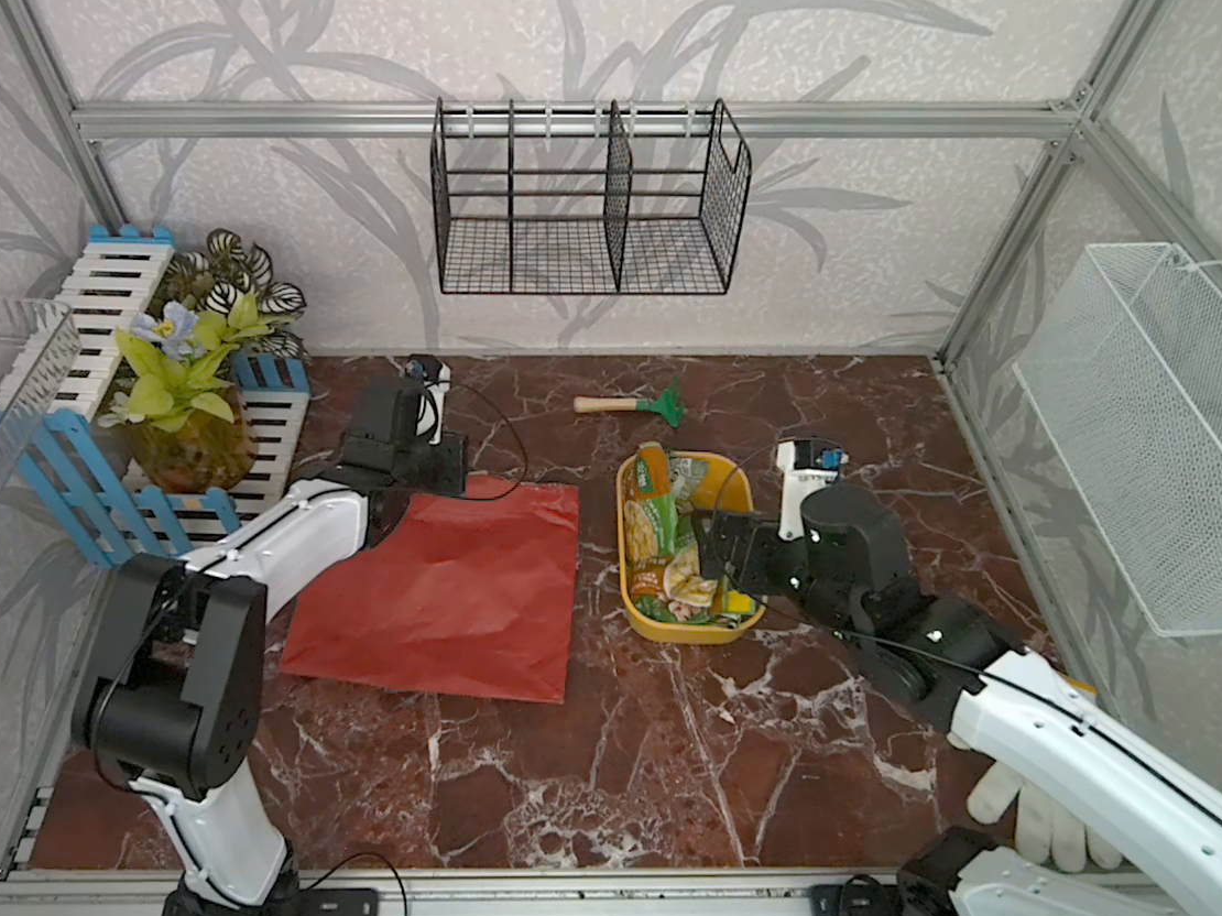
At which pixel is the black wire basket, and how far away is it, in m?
(528, 197), 1.061 m
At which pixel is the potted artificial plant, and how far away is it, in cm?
(188, 403), 85.0 cm
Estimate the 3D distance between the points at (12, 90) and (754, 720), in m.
1.060
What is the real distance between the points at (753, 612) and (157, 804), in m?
0.603
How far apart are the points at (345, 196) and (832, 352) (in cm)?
77.4
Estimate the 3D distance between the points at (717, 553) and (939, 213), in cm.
67.4
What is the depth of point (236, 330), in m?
0.920
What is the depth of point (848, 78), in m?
0.957
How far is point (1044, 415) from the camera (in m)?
0.884
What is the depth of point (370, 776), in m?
0.845
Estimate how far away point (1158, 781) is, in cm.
46.1
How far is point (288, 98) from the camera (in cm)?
96.1
